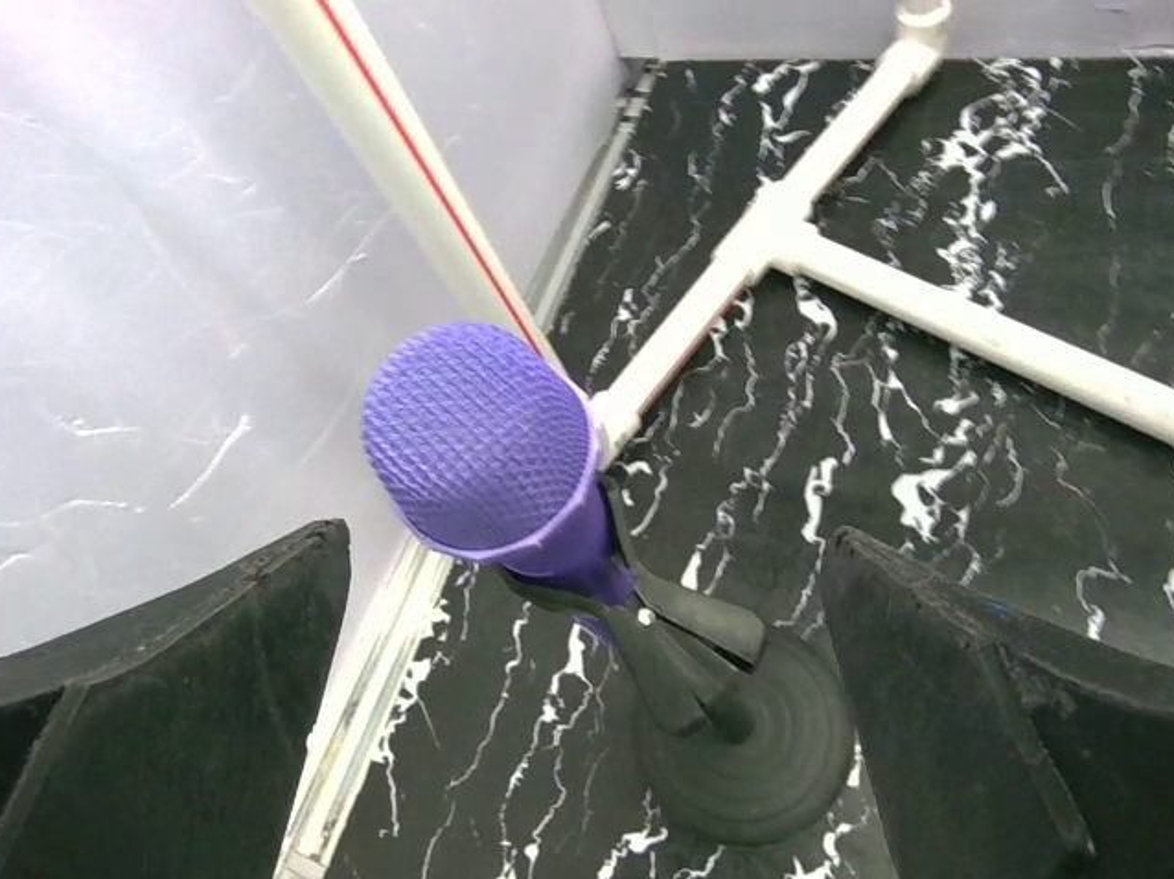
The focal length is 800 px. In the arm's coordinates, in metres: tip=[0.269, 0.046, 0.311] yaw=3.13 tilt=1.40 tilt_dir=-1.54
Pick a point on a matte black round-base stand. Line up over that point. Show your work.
Matte black round-base stand: pixel (748, 736)
Going straight down, the gripper lands at: (658, 648)
Offset right in the picture ≈ 0.005 m
Offset up in the picture ≈ 0.011 m, after correcting for the viewing angle (in raw pixels, the point is below the landing spot)
Picture right, in the arm's axes = (cos(yaw), sin(yaw)) = (cos(3.13), sin(3.13)) = (-1.000, 0.012)
Picture up, in the arm's axes = (-sin(yaw), cos(yaw)) = (-0.012, -1.000)
Move = offset right · picture right + offset up · picture up = 0.005 · (-1.000, 0.012) + 0.011 · (-0.012, -1.000) = (-0.005, -0.011) m
Goal = tip + move = (0.269, 0.046) + (-0.005, -0.011) = (0.264, 0.035) m
Distance to move = √((-0.005)² + (-0.011)²) = 0.012 m
Lined up before moving (within 0.02 m)? 0.012 < 0.02, so yes
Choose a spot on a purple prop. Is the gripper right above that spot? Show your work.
Purple prop: pixel (475, 422)
Going straight down, the gripper lands at: (658, 648)
Offset right in the picture ≈ -0.018 m
Offset up in the picture ≈ 0.022 m
Picture right, in the arm's axes = (cos(yaw), sin(yaw)) = (cos(3.13), sin(3.13)) = (-1.000, 0.012)
Picture up, in the arm's axes = (-sin(yaw), cos(yaw)) = (-0.012, -1.000)
Move = offset right · picture right + offset up · picture up = -0.018 · (-1.000, 0.012) + 0.022 · (-0.012, -1.000) = (0.018, -0.022) m
Goal = tip + move = (0.269, 0.046) + (0.018, -0.022) = (0.287, 0.024) m
Distance to move = √(0.018² + (-0.022)²) = 0.028 m
Lined up (within 0.02 m)? 0.028 ≥ 0.02, so no
